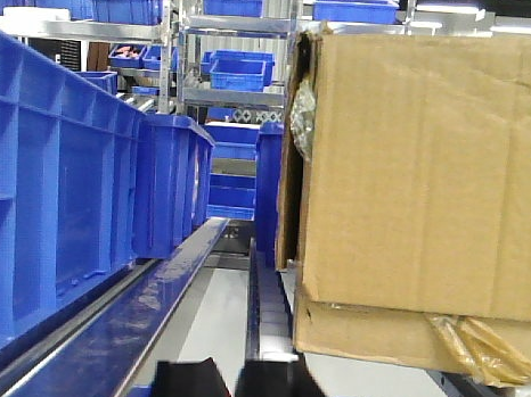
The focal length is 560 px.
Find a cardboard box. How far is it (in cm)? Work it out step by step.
Location: (447, 188)
Opposite edges: (442, 370), (455, 37)
Size in the image = sqrt((455 - 442)^2 + (370 - 37)^2) = 333 px
True size ≈ 19.1 cm
Depth = focal length * true size / size in the image = 560 * 19.1 / 333 = 32.1 cm
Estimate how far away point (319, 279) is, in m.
0.33
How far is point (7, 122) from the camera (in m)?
0.29
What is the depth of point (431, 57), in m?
0.31
